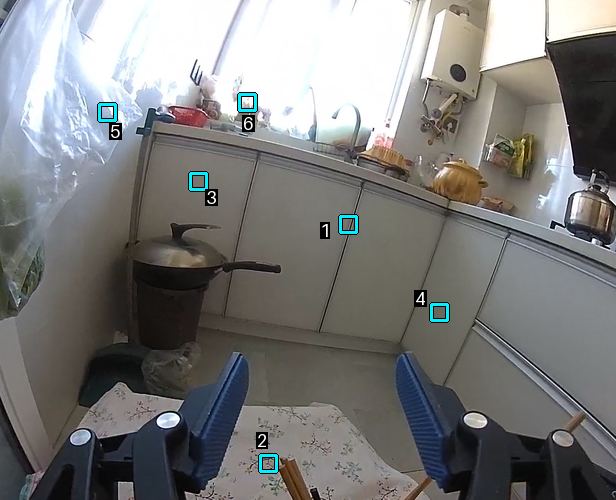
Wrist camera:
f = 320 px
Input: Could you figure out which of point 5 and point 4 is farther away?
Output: point 4
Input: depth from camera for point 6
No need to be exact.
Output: 156 centimetres
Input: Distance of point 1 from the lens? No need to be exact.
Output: 122 centimetres
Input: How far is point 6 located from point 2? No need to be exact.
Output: 164 centimetres
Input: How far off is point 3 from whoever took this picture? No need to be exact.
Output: 108 centimetres
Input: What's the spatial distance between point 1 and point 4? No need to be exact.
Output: 51 centimetres
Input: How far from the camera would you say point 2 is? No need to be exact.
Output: 41 centimetres
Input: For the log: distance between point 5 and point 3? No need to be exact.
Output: 88 centimetres
